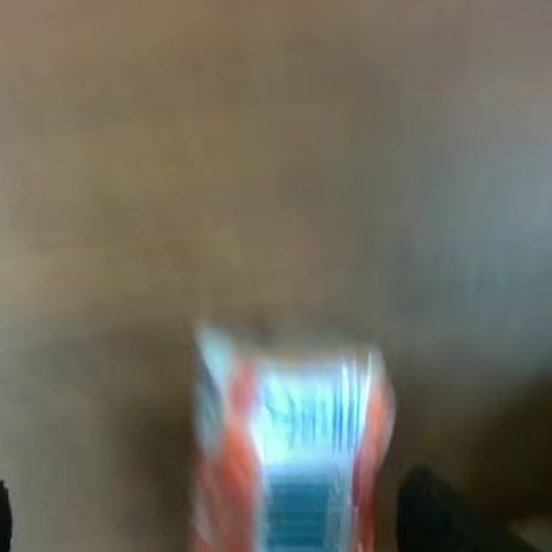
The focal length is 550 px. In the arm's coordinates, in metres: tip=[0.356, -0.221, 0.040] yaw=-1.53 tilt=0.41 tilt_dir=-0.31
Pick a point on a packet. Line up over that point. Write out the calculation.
Packet: pixel (295, 398)
Going straight down, the gripper lands at: (176, 424)
Gap right in the image ~ 0.014 m
Gap up in the image ~ 0.019 m
Image right, in the arm's axes = (cos(yaw), sin(yaw)) = (cos(-1.53), sin(-1.53)) = (0.041, -0.999)
Image up, in the arm's axes = (-sin(yaw), cos(yaw)) = (0.999, 0.041)
Move = gap right * image right + gap up * image up = 0.014 * (0.041, -0.999) + 0.019 * (0.999, 0.041) = (0.020, -0.013) m
Goal = tip + move = (0.356, -0.221) + (0.020, -0.013) = (0.376, -0.234) m
Distance to move = sqrt(0.020**2 + (-0.013)**2) = 0.024 m
Lined up before the move (within 0.02 m)? 0.024 >= 0.02, so no
